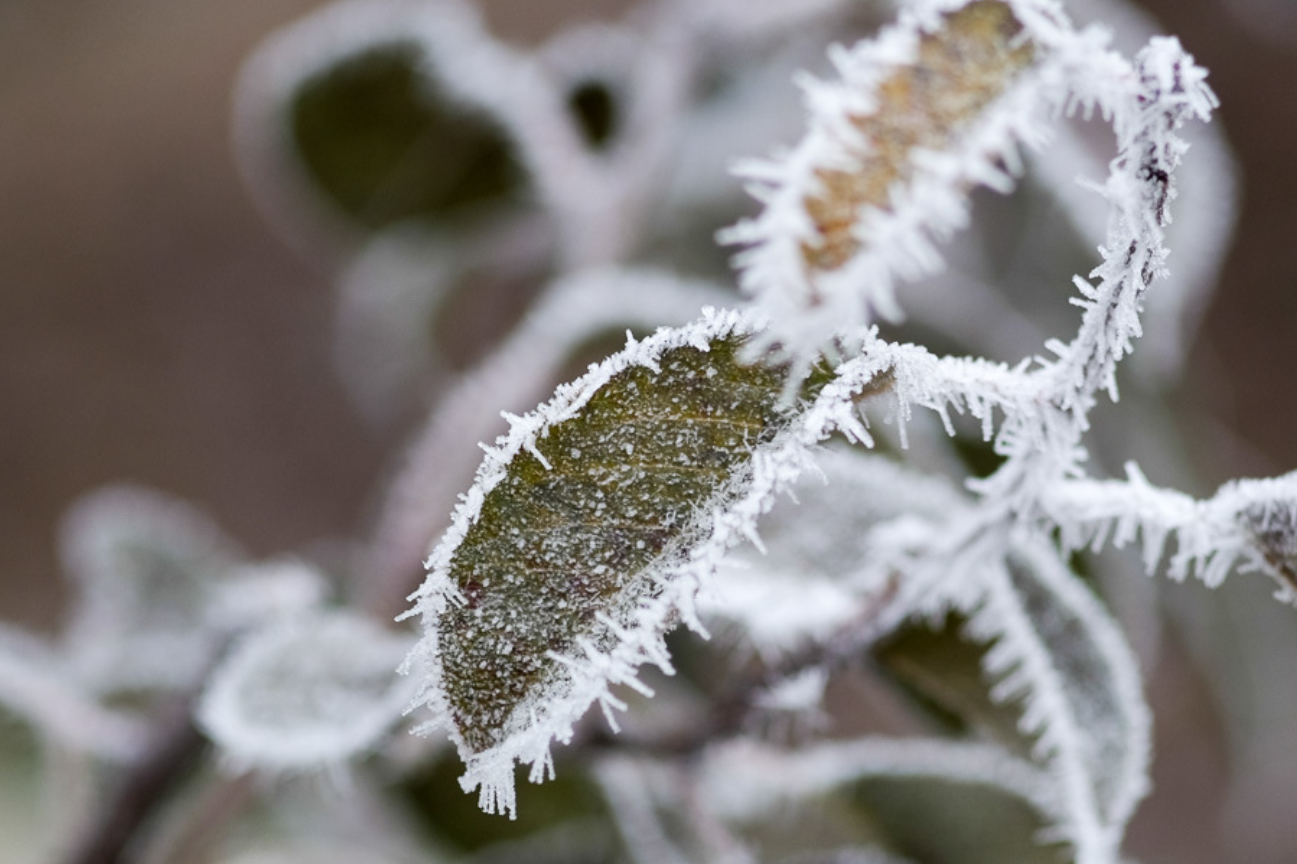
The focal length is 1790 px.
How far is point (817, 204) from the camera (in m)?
0.117
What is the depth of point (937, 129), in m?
0.117
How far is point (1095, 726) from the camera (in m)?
0.175
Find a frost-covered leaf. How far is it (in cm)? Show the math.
Position in the image: (606, 534)
Endpoints: (446, 724), (755, 322)
Size in pixels = sqrt((755 - 446)**2 + (724 - 322)**2) = 507 px
Actual size ~ 3.8 cm
Distance = focal length * actual size / size in pixels = 1790 * 3.8 / 507 = 13.4 cm
